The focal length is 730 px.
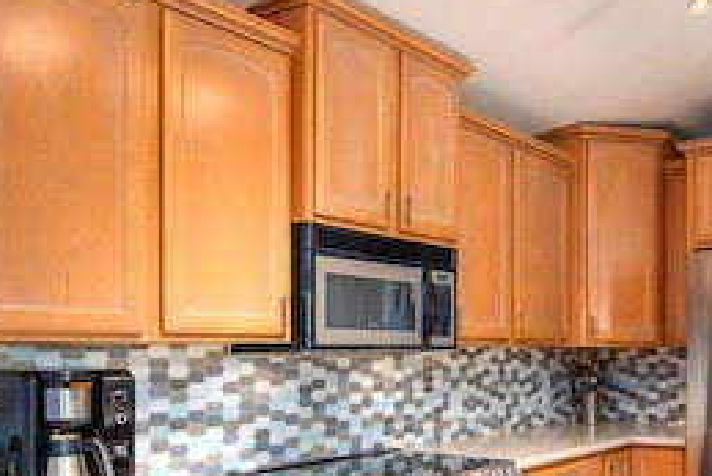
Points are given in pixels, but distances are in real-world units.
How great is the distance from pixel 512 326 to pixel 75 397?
5.95 ft

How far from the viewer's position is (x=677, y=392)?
3.68 meters

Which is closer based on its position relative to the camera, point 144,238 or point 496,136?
point 144,238

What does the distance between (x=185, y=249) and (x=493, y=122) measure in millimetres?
1540

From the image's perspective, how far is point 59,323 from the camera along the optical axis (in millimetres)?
1932

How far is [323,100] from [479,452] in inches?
59.7

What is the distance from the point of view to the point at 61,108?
2010 mm

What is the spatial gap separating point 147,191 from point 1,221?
344 mm

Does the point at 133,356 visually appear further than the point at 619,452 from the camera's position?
No

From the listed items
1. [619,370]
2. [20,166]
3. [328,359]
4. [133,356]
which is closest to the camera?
[20,166]

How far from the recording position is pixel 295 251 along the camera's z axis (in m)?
2.39

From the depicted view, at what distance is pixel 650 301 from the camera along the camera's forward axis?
11.4 feet

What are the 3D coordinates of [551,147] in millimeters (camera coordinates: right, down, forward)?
(951, -436, 3524)

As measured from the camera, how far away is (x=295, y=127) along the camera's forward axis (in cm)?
245

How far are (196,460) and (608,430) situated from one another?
2.11 metres

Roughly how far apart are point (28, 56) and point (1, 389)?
785mm

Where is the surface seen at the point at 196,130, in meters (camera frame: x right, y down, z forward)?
(-0.39, -0.27, 2.23)

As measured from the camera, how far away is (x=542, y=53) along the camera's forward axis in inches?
116

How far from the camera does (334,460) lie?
274 centimetres

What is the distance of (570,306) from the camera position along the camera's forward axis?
3.49 metres

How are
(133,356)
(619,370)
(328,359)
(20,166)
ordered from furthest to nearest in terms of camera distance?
(619,370), (328,359), (133,356), (20,166)

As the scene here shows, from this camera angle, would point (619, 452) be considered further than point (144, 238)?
Yes

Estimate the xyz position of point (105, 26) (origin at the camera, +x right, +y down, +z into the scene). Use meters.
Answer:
(-0.56, -0.49, 2.11)
